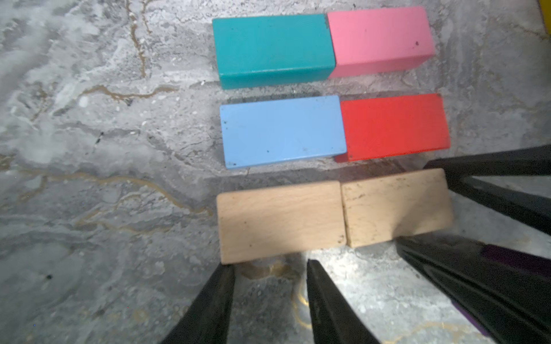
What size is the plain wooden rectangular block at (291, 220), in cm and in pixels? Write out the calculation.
Physical span ≈ 5.8 cm
Opposite edges: (218, 229), (343, 215)
Span in the image = √((343 - 218)² + (229 - 215)²) = 126 px
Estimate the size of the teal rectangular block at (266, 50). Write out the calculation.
Physical span ≈ 5.9 cm
Opposite edges: (216, 54), (332, 45)
Span in the image = √((332 - 216)² + (54 - 45)²) = 116 px
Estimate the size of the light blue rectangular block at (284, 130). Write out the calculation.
Physical span ≈ 5.9 cm
Opposite edges: (222, 137), (342, 125)
Span in the image = √((342 - 222)² + (137 - 125)²) = 121 px
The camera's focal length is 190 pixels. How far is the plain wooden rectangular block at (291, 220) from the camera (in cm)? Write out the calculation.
Depth = focal length × physical span / span in the image = 190 × 5.8 / 126 = 8.7 cm
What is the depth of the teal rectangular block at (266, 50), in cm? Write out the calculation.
Depth = focal length × physical span / span in the image = 190 × 5.9 / 116 = 9.7 cm
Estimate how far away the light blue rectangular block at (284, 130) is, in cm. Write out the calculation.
Depth = focal length × physical span / span in the image = 190 × 5.9 / 121 = 9.3 cm
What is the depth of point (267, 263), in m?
0.10
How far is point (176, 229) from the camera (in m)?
0.10
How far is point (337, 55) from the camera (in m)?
0.10
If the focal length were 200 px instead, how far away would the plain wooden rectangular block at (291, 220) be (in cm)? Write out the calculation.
Depth = focal length × physical span / span in the image = 200 × 5.8 / 126 = 9.2 cm
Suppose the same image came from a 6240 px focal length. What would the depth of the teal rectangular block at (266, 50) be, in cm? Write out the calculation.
Depth = focal length × physical span / span in the image = 6240 × 5.9 / 116 = 317.4 cm
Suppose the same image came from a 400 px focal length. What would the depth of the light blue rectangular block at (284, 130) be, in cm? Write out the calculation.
Depth = focal length × physical span / span in the image = 400 × 5.9 / 121 = 19.5 cm
